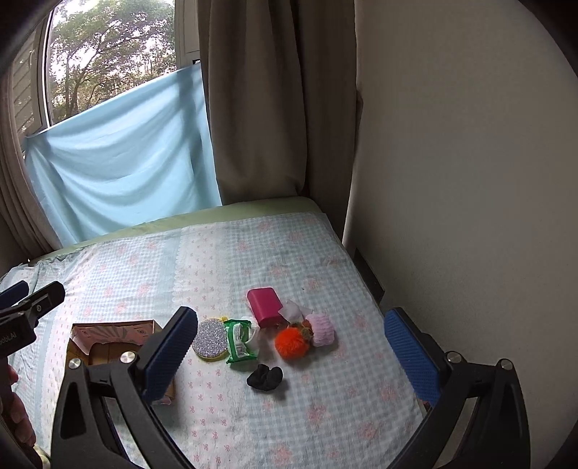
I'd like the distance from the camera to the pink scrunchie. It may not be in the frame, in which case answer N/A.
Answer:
Around 46.6 cm.
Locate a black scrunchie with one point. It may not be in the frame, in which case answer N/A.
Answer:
<265, 377>
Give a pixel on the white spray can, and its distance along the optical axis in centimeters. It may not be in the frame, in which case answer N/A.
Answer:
N/A
